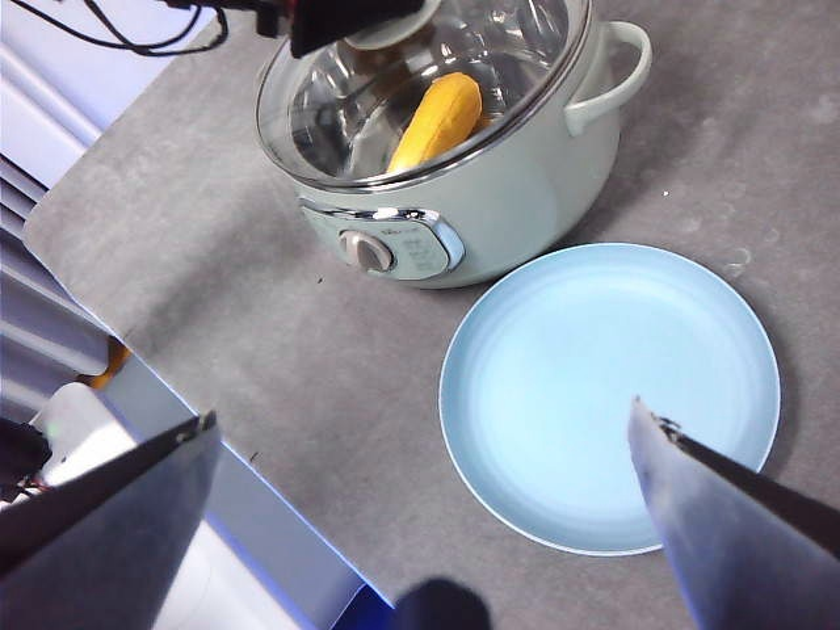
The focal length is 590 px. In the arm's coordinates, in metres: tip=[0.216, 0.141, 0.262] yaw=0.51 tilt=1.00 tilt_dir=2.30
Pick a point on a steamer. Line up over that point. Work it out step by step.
Steamer: at (524, 171)
Going straight down, the gripper lands at: (572, 598)
Gap right in the picture ≈ 0.014 m, after correcting for the viewing angle (in raw pixels, the point is left of the landing spot)
Gap up in the picture ≈ 0.219 m
Picture right, in the arm's axes = (cos(yaw), sin(yaw)) = (cos(0.51), sin(0.51)) = (0.873, 0.488)
Picture up, in the arm's axes = (-sin(yaw), cos(yaw)) = (-0.488, 0.873)
Move = gap right × picture right + gap up × picture up = 0.014 × (0.873, 0.488) + 0.219 × (-0.488, 0.873) = (-0.095, 0.198) m
New position = tip + move = (0.216, 0.141) + (-0.095, 0.198) = (0.121, 0.339) m
Distance to move = √((-0.095)² + 0.198²) = 0.220 m
Lined up to begin with (within 0.02 m)? 0.220 ≥ 0.02, so no
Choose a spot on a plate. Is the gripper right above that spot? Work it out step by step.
Plate: at (612, 395)
Going straight down, the gripper lands at: (572, 598)
Gap right in the picture ≈ 0.042 m
Gap up in the picture ≈ 0.113 m
Picture right, in the arm's axes = (cos(yaw), sin(yaw)) = (cos(0.51), sin(0.51)) = (0.873, 0.488)
Picture up, in the arm's axes = (-sin(yaw), cos(yaw)) = (-0.488, 0.873)
Move = gap right × picture right + gap up × picture up = 0.042 × (0.873, 0.488) + 0.113 × (-0.488, 0.873) = (-0.018, 0.119) m
New position = tip + move = (0.216, 0.141) + (-0.018, 0.119) = (0.198, 0.260) m
Distance to move = √((-0.018)² + 0.119²) = 0.120 m
Lined up (within 0.02 m)? 0.120 ≥ 0.02, so no
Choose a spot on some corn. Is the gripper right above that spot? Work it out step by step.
Corn: at (437, 118)
Going straight down, the gripper lands at: (572, 598)
Gap right in the picture ≈ -0.047 m
Gap up in the picture ≈ 0.314 m
Picture right, in the arm's axes = (cos(yaw), sin(yaw)) = (cos(0.51), sin(0.51)) = (0.873, 0.488)
Picture up, in the arm's axes = (-sin(yaw), cos(yaw)) = (-0.488, 0.873)
Move = gap right × picture right + gap up × picture up = -0.047 × (0.873, 0.488) + 0.314 × (-0.488, 0.873) = (-0.194, 0.251) m
New position = tip + move = (0.216, 0.141) + (-0.194, 0.251) = (0.022, 0.392) m
Distance to move = √((-0.194)² + 0.251²) = 0.317 m
Lined up (within 0.02 m)? 0.317 ≥ 0.02, so no
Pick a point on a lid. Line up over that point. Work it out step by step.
Lid: at (512, 53)
Going straight down, the gripper lands at: (572, 598)
Gap right in the picture ≈ 0.013 m, after correcting for the viewing angle (in raw pixels, the point is left of the landing spot)
Gap up in the picture ≈ 0.384 m
Picture right, in the arm's axes = (cos(yaw), sin(yaw)) = (cos(0.51), sin(0.51)) = (0.873, 0.488)
Picture up, in the arm's axes = (-sin(yaw), cos(yaw)) = (-0.488, 0.873)
Move = gap right × picture right + gap up × picture up = 0.013 × (0.873, 0.488) + 0.384 × (-0.488, 0.873) = (-0.176, 0.342) m
New position = tip + move = (0.216, 0.141) + (-0.176, 0.342) = (0.040, 0.483) m
Distance to move = √((-0.176)² + 0.342²) = 0.385 m
Lined up to begin with (within 0.02 m)? 0.385 ≥ 0.02, so no
